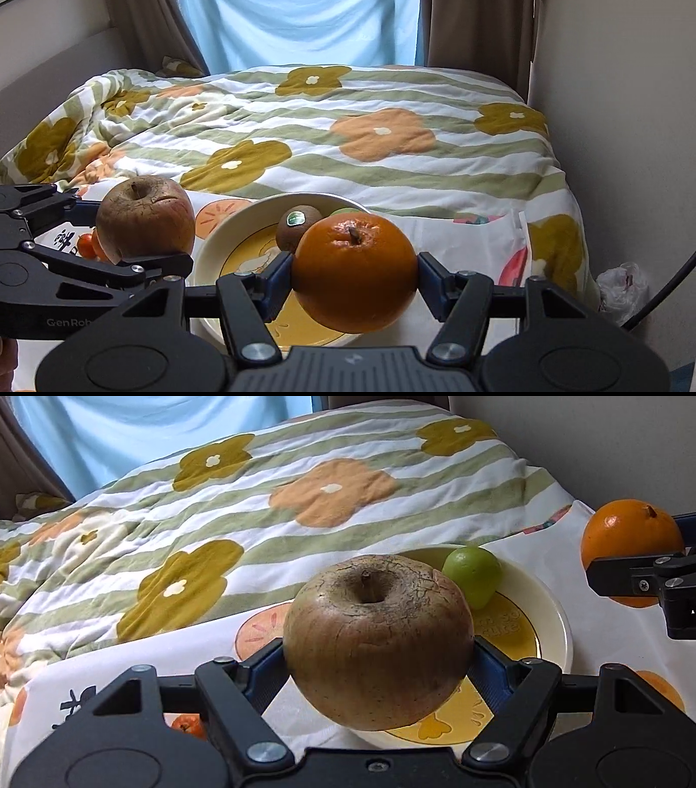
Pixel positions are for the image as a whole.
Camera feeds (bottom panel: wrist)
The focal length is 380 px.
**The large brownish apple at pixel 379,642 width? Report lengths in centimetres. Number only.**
6.5

